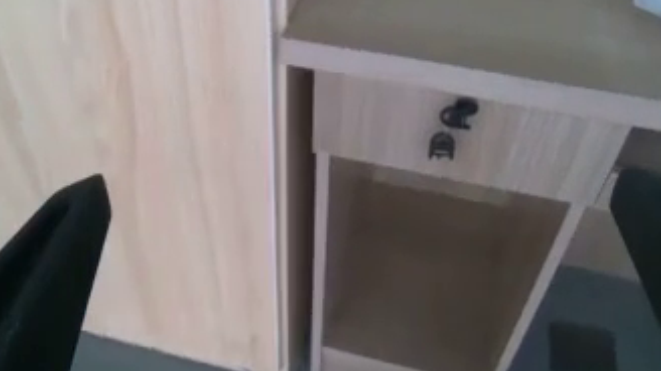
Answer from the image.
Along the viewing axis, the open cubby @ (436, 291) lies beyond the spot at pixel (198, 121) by 392 mm.
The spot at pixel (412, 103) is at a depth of 628 mm.
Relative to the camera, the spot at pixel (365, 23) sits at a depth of 624 mm.
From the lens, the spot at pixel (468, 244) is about 1136 mm away.
